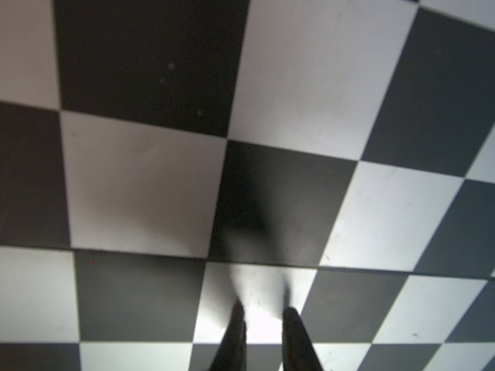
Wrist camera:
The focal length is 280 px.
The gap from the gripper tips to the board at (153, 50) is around eight centimetres.
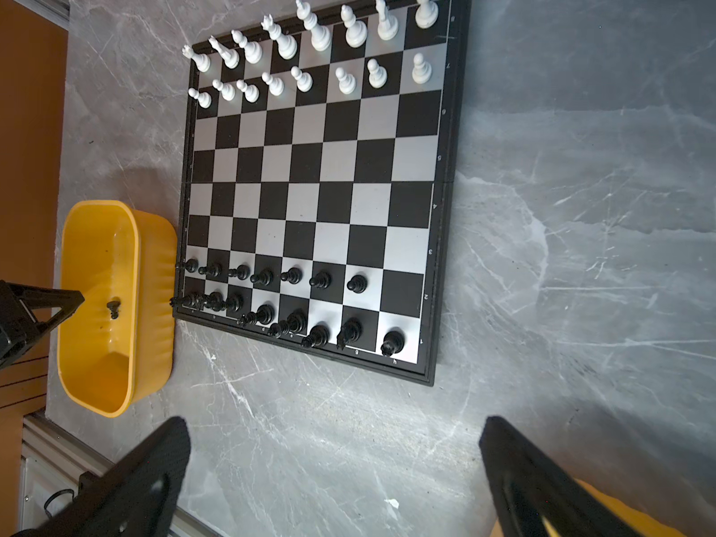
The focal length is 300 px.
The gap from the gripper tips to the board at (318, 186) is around twenty-three centimetres.
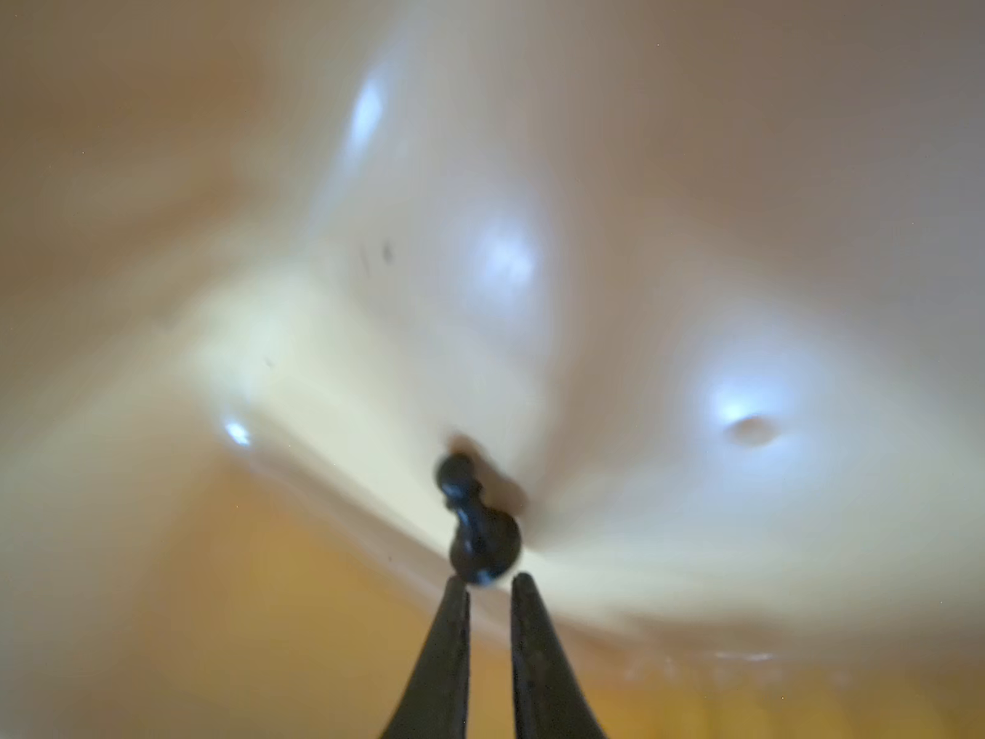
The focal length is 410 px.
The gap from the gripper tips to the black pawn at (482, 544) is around one centimetre.
